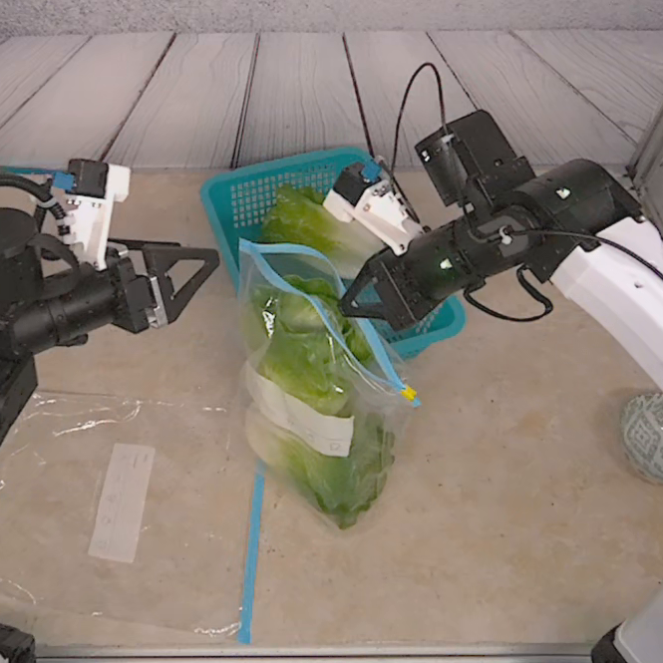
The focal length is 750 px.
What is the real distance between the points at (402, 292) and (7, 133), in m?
0.805
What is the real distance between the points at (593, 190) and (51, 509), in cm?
68.6
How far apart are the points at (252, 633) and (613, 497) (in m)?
0.454
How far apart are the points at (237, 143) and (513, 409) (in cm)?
58.3
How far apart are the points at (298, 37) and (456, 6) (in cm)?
22.3
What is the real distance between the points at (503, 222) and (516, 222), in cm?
1.2
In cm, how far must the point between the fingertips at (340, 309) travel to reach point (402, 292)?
10.7
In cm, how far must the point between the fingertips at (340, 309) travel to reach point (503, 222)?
23.5
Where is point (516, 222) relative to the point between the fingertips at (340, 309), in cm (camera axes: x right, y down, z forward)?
9.6, -8.3, -21.1
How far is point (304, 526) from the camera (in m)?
0.869
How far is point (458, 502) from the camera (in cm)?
88.7
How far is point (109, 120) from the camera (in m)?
1.197
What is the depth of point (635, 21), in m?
1.069
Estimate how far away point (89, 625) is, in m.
0.802
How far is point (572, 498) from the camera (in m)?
0.889
